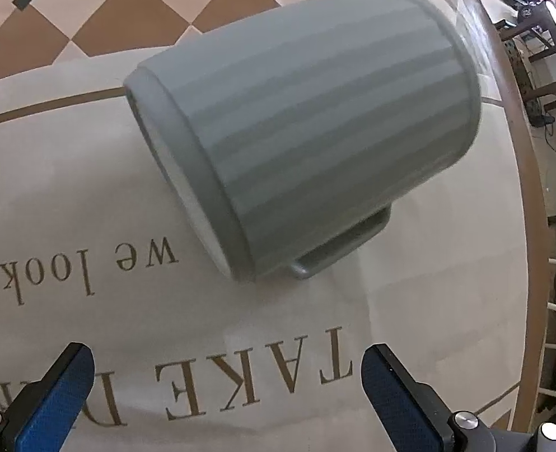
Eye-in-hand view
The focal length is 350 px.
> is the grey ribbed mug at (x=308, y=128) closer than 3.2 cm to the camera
No.
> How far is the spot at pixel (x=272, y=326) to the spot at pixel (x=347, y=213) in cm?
8.0 cm.
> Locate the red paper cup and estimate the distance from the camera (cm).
I can't tell, because I don't see any red paper cup.
